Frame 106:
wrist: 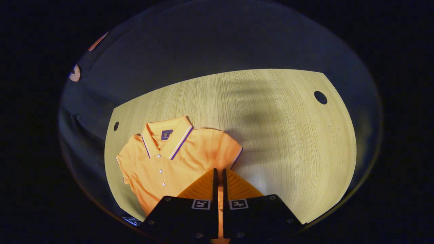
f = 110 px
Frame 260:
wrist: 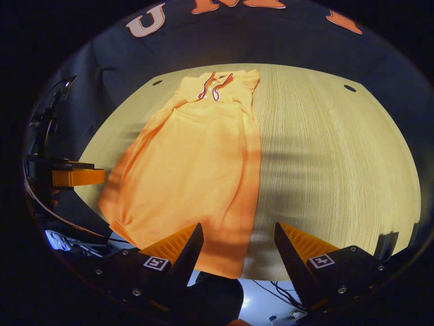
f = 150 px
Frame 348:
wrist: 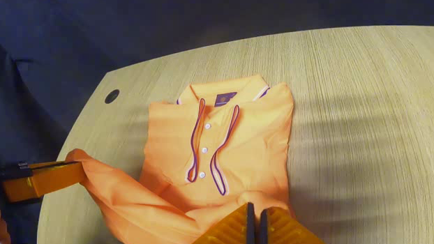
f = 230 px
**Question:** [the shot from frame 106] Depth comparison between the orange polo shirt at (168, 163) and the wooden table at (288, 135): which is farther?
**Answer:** the orange polo shirt

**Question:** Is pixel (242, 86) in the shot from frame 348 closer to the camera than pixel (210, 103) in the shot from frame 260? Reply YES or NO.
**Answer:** NO

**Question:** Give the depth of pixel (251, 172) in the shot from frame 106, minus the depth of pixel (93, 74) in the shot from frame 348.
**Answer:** -47.9 cm

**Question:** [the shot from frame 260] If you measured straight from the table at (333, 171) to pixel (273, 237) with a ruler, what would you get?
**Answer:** 15.1 cm

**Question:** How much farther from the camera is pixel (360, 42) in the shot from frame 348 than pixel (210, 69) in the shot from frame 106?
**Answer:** 6.3 cm

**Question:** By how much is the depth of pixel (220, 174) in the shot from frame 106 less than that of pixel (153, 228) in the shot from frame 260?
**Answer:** 5.1 cm

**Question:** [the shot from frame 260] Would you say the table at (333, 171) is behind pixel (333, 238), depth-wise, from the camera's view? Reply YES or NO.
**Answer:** YES

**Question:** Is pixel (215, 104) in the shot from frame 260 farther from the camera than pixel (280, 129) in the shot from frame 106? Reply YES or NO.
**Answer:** YES

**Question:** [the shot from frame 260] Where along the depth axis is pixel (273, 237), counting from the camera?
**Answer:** 15.3 cm

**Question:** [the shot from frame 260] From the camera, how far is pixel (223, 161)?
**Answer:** 22.5 cm

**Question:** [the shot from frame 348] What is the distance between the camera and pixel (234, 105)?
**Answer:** 37.3 cm

